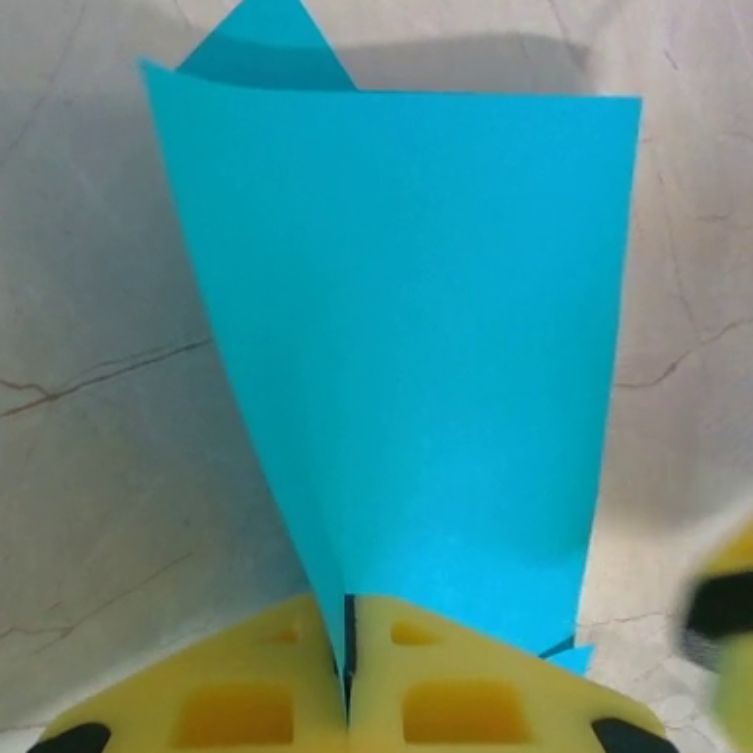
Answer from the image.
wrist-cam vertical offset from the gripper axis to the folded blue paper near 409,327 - 1.1 in up
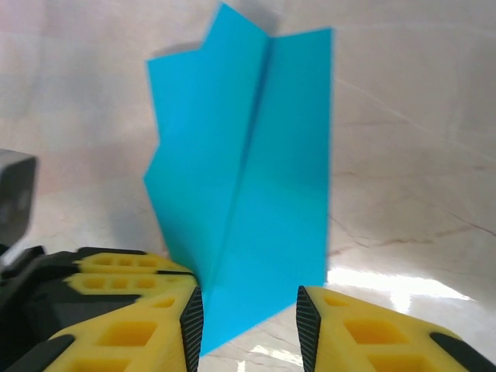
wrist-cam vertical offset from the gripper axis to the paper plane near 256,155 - 1.1 in up
